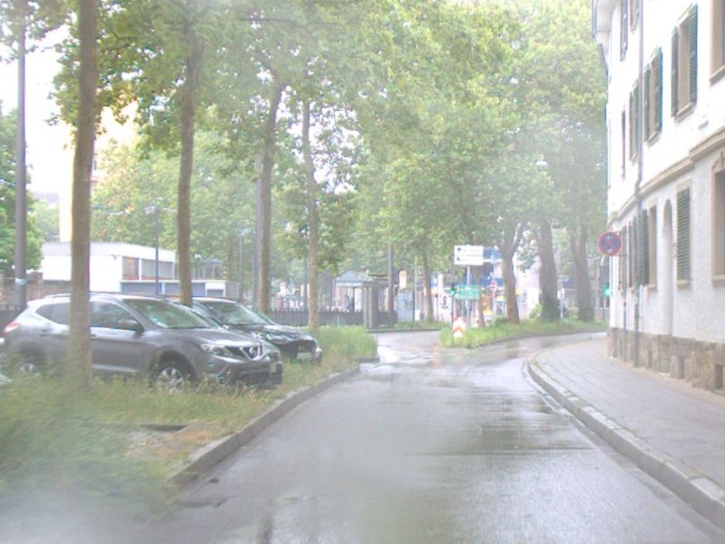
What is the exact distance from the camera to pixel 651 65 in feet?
101

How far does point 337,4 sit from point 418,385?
40.9 metres

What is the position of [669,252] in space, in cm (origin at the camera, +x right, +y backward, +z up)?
(606, -2867, 38)

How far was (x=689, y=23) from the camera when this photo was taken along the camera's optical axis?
26513 millimetres

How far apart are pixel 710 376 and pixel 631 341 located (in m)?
12.4

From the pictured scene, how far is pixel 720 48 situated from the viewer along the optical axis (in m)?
22.4

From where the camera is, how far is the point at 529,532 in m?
10.3

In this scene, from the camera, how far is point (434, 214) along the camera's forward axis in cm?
7258

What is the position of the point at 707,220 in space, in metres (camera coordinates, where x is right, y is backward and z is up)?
(5.60, -23.53, 0.80)

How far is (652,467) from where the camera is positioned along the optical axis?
13.9m

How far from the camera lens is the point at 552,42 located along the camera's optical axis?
2936 inches

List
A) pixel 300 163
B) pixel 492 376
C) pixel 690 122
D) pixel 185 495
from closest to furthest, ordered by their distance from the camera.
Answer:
pixel 185 495 < pixel 690 122 < pixel 300 163 < pixel 492 376

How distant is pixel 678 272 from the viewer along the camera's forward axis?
27159 mm

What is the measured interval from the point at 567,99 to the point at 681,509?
2535 inches

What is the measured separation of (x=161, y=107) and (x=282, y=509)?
20.6m

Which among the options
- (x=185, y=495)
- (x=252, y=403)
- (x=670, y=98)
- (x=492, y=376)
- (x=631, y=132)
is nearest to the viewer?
(x=185, y=495)

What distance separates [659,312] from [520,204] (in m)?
41.7

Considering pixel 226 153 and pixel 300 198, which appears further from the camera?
pixel 300 198

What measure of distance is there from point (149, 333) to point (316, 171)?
25.8 m

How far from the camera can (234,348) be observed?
2190 centimetres

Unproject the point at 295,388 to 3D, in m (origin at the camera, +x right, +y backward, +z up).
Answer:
(-1.11, -24.58, -1.86)

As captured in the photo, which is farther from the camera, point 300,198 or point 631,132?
point 300,198

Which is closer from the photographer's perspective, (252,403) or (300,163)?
(252,403)
